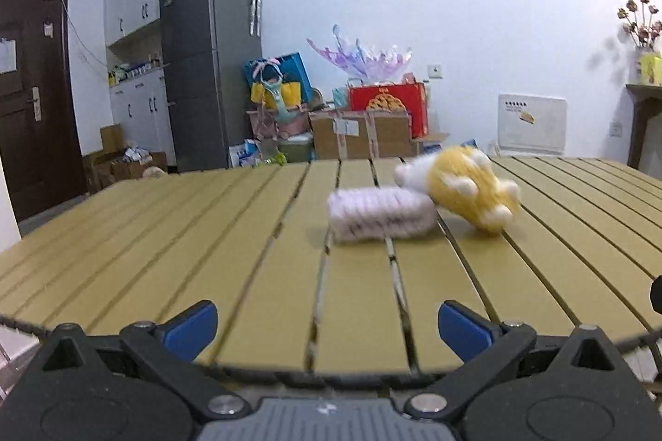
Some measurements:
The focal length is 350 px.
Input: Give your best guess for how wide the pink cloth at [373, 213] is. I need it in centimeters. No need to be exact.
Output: 5 centimeters.
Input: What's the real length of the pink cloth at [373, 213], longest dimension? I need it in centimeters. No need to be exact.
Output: 10 centimeters.
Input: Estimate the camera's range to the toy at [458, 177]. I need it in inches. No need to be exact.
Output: 11 inches.
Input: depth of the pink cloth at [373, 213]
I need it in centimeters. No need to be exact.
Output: 31 centimeters.
